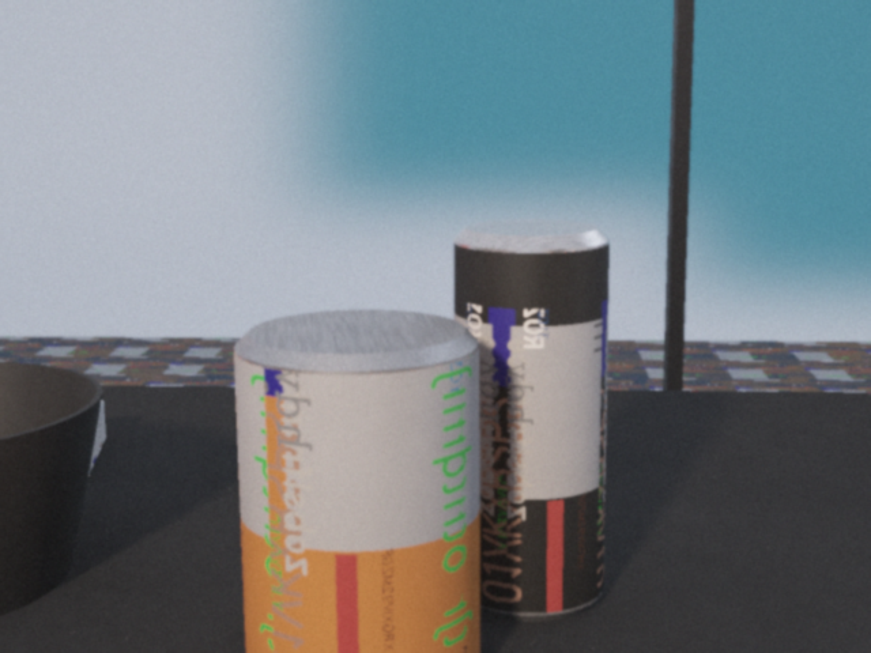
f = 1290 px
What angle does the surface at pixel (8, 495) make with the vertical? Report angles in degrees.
13
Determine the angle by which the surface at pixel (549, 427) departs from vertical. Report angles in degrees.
0
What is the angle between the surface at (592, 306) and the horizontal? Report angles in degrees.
90
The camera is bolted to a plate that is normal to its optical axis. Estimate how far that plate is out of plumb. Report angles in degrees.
12
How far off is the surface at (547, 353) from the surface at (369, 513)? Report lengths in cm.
9
